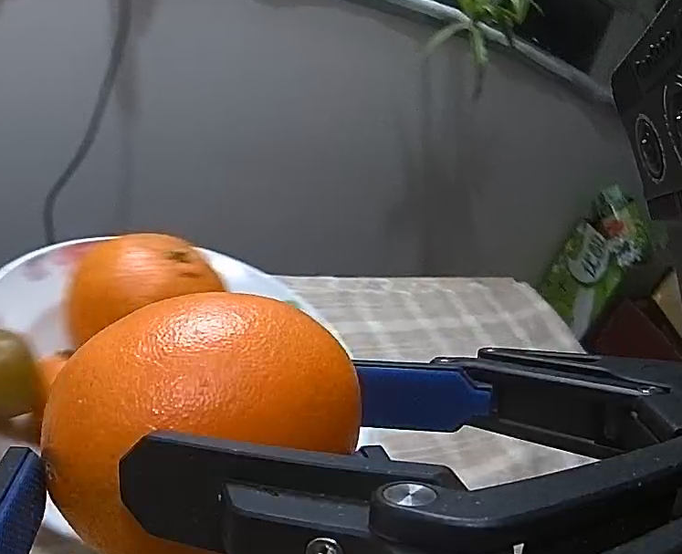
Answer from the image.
What's the as-the-crow-flies distance from the surface at (x=505, y=308) to the surface at (x=102, y=78)? Answer in a sentence.

The estimated distance from the surface at (x=102, y=78) to the surface at (x=505, y=308) is 0.369m.

How far does the camera sit from the surface at (x=443, y=193)? Answer in a sentence.

The surface at (x=443, y=193) sits 0.657m from the camera.

From the camera, how far is the surface at (x=134, y=91)? Answer in a sentence.

The photo places the surface at (x=134, y=91) at a depth of 0.407m.

Please tell me the depth of the surface at (x=505, y=308) as seen from the camera. Answer in a sentence.

The distance from the camera to the surface at (x=505, y=308) is 0.454m.

